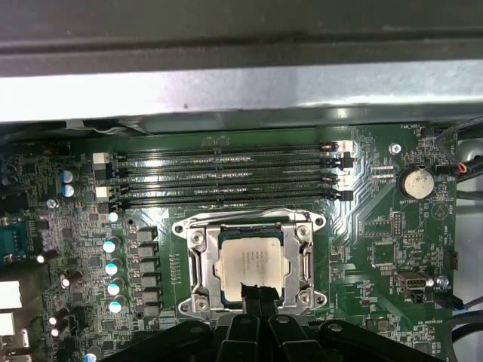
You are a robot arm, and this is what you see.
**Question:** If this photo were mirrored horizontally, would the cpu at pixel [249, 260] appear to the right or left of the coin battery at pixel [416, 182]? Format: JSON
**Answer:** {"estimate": "right"}

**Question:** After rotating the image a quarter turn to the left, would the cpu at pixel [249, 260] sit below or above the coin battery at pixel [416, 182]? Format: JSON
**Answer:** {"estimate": "below"}

